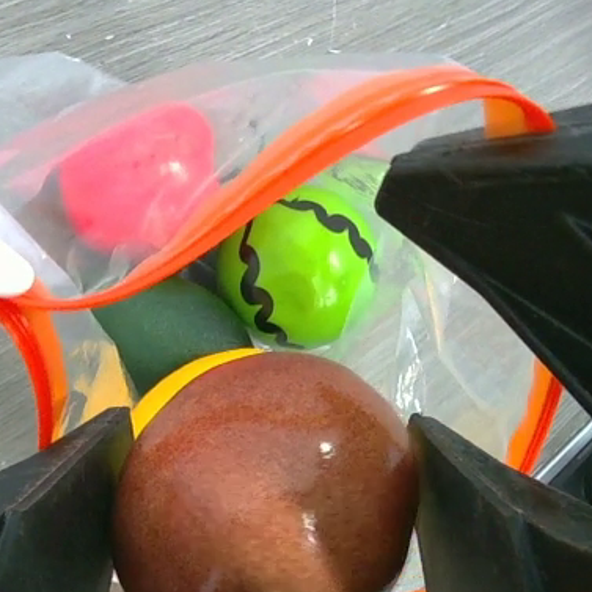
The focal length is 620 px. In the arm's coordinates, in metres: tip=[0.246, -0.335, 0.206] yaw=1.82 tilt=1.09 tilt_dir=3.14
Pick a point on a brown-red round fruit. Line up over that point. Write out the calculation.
Brown-red round fruit: pixel (264, 492)
Going straight down, the gripper lands at: (267, 424)
Error right in the image: about -0.019 m
Error up in the image: about -0.014 m
Image right, in the arm's axes = (cos(yaw), sin(yaw)) = (cos(1.82), sin(1.82)) = (-0.247, 0.969)
Image up, in the arm's axes = (-sin(yaw), cos(yaw)) = (-0.969, -0.247)
Move = error right * image right + error up * image up = -0.019 * (-0.247, 0.969) + (-0.014) * (-0.969, -0.247) = (0.018, -0.015) m
Target = tip + move = (0.246, -0.335) + (0.018, -0.015) = (0.264, -0.350) m
Length of the move = sqrt(0.018^2 + (-0.015)^2) = 0.023 m
Lined up already (within 0.02 m)? 0.023 >= 0.02, so no
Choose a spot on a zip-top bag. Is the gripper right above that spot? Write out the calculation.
Zip-top bag: pixel (41, 93)
Going straight down, the gripper lands at: (267, 424)
Error right in the image: about -0.047 m
Error up in the image: about 0.173 m
Image right, in the arm's axes = (cos(yaw), sin(yaw)) = (cos(1.82), sin(1.82)) = (-0.247, 0.969)
Image up, in the arm's axes = (-sin(yaw), cos(yaw)) = (-0.969, -0.247)
Move = error right * image right + error up * image up = -0.047 * (-0.247, 0.969) + 0.173 * (-0.969, -0.247) = (-0.156, -0.088) m
Target = tip + move = (0.246, -0.335) + (-0.156, -0.088) = (0.090, -0.423) m
Length of the move = sqrt((-0.156)^2 + (-0.088)^2) = 0.179 m
Lined up (within 0.02 m)? 0.179 >= 0.02, so no
